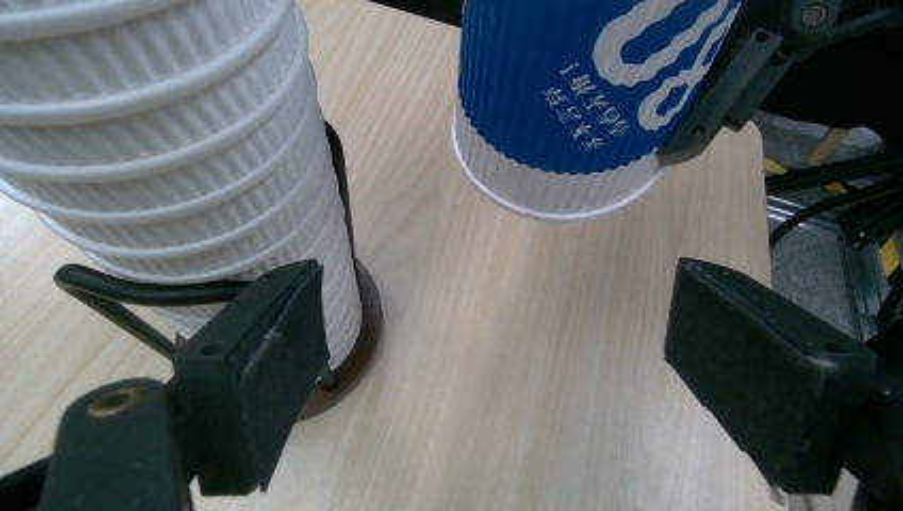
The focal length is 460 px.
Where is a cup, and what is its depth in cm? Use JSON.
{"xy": [584, 69], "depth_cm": 10.1}
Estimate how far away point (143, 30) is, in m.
0.073
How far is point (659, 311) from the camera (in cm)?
29.3
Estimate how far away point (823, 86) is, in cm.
107.2
